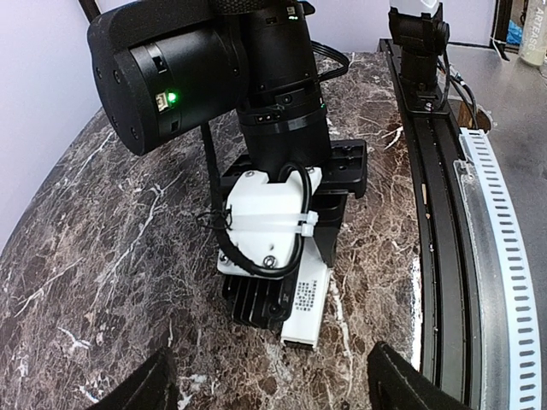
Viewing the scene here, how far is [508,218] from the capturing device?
25.0 centimetres

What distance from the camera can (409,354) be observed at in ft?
0.681

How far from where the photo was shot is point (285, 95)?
0.156 metres

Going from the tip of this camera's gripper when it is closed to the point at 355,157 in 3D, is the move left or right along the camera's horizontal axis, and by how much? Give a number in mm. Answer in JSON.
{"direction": "right", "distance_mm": 57}

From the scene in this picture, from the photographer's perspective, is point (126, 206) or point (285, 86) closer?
point (285, 86)

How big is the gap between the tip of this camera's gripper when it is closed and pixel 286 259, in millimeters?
54

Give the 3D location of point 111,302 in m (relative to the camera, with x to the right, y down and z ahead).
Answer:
(-0.184, 0.115, 0.302)

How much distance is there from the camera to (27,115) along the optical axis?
49.0 cm

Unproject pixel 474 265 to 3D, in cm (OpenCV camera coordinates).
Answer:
(20.6, 5.8, 23.5)

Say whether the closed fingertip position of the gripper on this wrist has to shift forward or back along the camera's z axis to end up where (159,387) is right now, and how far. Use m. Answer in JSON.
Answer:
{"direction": "back", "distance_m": 0.018}

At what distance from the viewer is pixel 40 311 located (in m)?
0.313

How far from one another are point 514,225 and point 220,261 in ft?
1.021

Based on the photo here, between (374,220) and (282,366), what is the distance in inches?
6.81

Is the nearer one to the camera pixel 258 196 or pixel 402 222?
pixel 258 196

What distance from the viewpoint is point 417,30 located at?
0.317m

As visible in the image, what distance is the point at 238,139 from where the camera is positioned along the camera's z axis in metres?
0.429

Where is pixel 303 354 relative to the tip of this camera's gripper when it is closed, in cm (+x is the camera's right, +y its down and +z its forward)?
(3.0, 7.5, 13.8)

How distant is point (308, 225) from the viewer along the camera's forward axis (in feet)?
0.466

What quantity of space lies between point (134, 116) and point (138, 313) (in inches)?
9.93

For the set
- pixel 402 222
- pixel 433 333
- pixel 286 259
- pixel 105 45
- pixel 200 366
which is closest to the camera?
pixel 105 45

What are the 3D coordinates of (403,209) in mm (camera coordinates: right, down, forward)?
(149, 4, 295)

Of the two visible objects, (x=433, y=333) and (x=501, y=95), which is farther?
(x=501, y=95)

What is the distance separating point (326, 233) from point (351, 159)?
5.3 centimetres

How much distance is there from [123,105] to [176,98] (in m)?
0.025

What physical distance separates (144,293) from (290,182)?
0.232 metres

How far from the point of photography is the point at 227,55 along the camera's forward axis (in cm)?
12.0

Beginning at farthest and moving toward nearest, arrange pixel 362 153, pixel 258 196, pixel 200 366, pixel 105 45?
pixel 200 366
pixel 362 153
pixel 258 196
pixel 105 45
